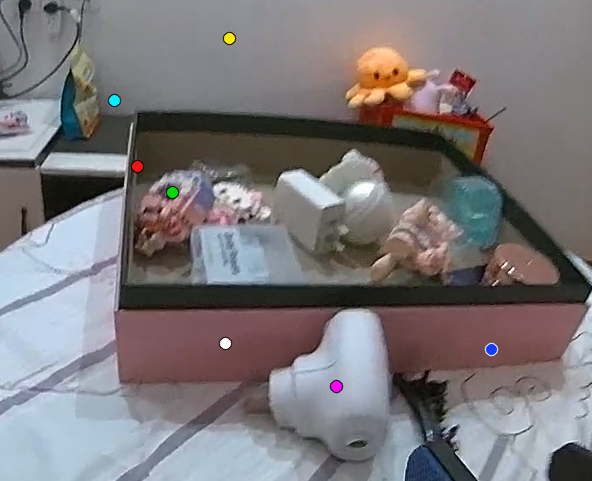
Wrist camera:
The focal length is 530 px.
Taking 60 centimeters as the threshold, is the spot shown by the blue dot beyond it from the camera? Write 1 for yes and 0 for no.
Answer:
0
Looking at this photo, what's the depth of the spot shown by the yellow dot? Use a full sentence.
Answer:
The estimated depth of the spot shown by the yellow dot from the camera is 135.4 centimeters.
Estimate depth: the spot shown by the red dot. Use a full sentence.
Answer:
The distance from the camera to the spot shown by the red dot is 40.1 centimeters.
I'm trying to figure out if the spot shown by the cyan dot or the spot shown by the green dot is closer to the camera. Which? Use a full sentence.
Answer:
Of the two, the spot shown by the cyan dot and the spot shown by the green dot, the one nearest the camera is the spot shown by the green dot.
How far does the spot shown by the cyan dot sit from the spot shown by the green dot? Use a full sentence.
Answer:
The Euclidean distance from the spot shown by the green dot to the spot shown by the cyan dot measures 119.4 centimeters.
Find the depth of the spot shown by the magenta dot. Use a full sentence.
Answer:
The depth of the spot shown by the magenta dot is 21.7 centimeters.
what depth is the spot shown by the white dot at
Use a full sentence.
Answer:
The estimated depth of the spot shown by the white dot from the camera is 24.4 centimeters.
